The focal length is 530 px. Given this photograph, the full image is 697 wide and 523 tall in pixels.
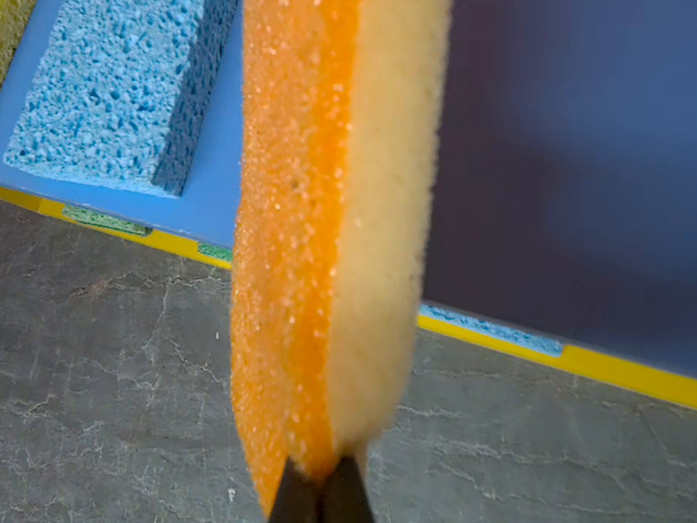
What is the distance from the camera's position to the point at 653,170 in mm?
125

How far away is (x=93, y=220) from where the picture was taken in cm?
34.2

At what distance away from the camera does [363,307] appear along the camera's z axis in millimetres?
79

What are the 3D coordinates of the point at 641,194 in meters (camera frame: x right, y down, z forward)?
(0.067, -0.015, 0.125)

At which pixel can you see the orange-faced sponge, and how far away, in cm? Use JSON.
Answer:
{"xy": [332, 151], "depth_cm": 7.2}

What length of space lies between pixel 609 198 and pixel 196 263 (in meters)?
0.266

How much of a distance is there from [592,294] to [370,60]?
83 mm

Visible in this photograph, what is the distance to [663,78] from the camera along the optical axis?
0.419 ft

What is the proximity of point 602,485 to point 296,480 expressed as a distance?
7.96 inches

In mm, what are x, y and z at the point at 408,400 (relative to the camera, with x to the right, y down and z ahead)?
(29, 63, 278)

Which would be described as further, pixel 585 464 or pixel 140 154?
pixel 585 464

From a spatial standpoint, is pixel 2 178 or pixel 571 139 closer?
pixel 571 139

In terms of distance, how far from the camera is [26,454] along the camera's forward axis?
1.164ft

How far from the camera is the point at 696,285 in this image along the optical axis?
11.9 cm

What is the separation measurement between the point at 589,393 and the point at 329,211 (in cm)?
21.8

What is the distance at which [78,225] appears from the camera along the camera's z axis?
0.384 meters

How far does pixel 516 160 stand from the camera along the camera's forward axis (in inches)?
5.32

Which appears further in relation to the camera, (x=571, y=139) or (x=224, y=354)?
(x=224, y=354)
